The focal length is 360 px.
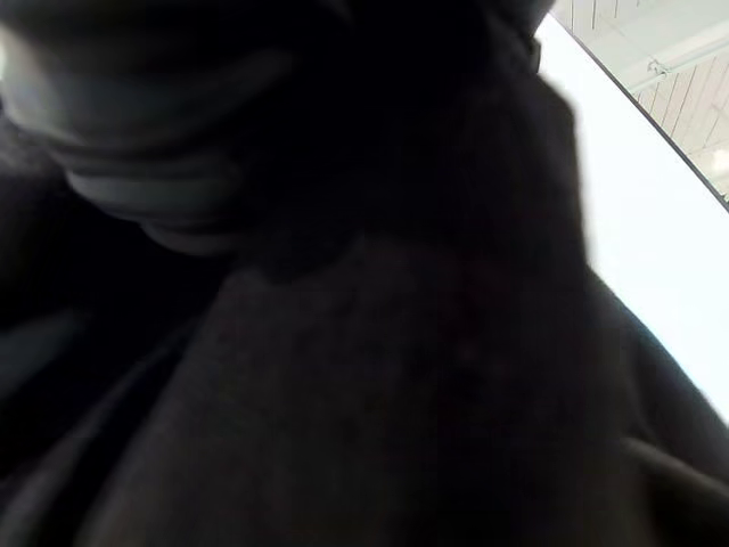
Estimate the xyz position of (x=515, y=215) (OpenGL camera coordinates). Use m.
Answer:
(0.030, 0.014, -0.065)

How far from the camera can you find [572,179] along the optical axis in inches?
2.71

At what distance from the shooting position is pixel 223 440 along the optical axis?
0.189 feet

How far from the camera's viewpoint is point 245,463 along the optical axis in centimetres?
7.7

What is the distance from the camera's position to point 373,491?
6.1 centimetres

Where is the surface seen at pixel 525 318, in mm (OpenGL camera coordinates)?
(29, -4, -58)

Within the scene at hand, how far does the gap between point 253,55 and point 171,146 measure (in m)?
0.018

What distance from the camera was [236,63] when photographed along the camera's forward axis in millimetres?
51

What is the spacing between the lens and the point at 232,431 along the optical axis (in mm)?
58

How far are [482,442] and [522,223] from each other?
0.039 m

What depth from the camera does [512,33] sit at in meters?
0.067

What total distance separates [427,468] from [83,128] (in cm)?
6.9

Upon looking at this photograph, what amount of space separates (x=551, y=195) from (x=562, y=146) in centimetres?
1.1

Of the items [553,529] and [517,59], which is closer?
[553,529]

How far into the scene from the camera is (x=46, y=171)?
2.90 inches

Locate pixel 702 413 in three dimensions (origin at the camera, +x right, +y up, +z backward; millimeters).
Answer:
(72, -24, -72)

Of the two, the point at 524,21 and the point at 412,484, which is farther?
the point at 524,21

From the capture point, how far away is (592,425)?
0.168 ft

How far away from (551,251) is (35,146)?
0.337 ft
